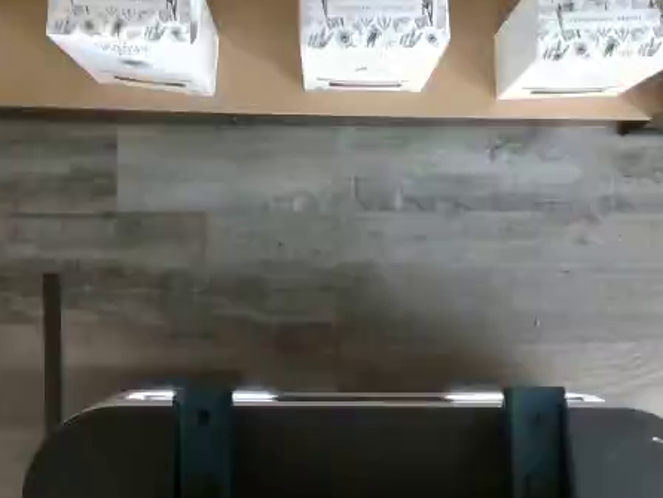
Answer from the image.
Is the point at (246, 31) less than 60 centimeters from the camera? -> nope
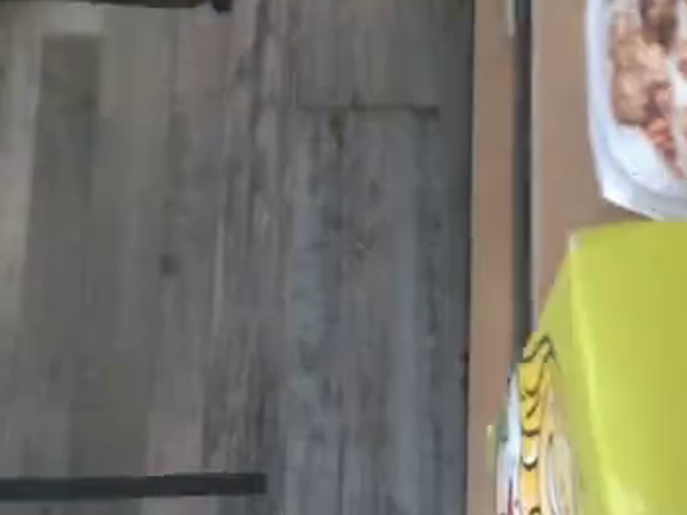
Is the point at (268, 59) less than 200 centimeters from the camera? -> yep
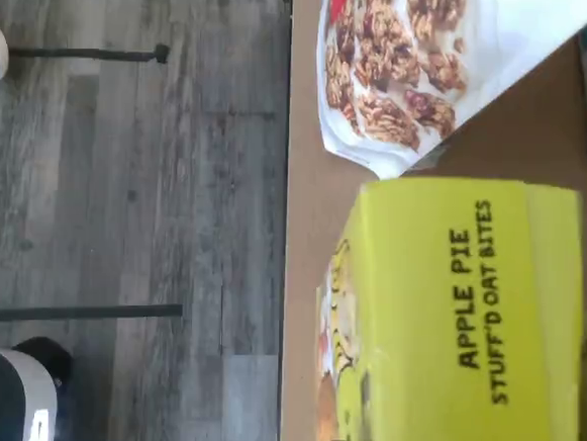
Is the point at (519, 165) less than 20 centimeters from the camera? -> nope
